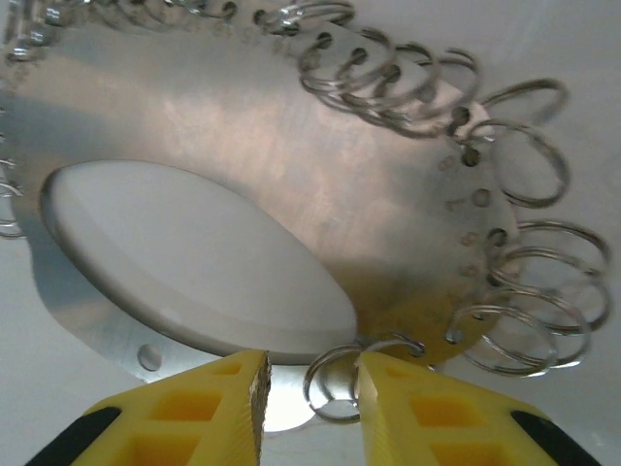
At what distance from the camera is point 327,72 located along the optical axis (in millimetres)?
100

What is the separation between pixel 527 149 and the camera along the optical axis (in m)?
0.09

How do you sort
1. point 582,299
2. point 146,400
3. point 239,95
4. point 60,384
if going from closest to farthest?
1. point 146,400
2. point 582,299
3. point 239,95
4. point 60,384

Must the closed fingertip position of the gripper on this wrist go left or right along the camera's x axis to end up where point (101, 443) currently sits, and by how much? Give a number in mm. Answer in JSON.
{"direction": "left", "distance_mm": 32}

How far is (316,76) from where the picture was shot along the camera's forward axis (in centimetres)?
10.1

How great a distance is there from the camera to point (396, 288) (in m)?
0.10

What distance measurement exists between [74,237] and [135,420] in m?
0.10

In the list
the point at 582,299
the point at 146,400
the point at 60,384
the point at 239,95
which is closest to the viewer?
the point at 146,400

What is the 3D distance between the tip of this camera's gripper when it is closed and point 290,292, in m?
0.03

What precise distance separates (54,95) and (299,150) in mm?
92

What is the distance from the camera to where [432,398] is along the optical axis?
7.1 centimetres

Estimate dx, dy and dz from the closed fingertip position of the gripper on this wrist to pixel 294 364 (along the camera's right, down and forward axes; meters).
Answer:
(-0.006, 0.006, 0.020)

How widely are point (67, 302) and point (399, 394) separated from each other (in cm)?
12.7

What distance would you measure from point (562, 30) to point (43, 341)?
0.631 ft

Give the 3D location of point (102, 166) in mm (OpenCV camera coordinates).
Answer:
(-69, -22, 127)

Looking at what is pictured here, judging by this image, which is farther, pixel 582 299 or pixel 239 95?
pixel 239 95

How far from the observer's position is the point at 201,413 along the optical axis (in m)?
0.07

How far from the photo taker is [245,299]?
116 mm

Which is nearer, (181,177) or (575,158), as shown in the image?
(575,158)

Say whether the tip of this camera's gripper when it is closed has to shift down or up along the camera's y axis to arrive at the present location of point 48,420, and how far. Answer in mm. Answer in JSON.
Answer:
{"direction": "down", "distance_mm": 42}

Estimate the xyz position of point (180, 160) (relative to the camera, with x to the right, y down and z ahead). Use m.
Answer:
(-0.039, -0.022, 0.117)

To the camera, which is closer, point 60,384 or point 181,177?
point 181,177

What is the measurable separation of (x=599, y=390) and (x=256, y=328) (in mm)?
89

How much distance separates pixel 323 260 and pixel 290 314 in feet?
0.06

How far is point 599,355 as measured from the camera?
89mm

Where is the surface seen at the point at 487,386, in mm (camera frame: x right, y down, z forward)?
(46, 40, 97)

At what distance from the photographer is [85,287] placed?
13.6 centimetres
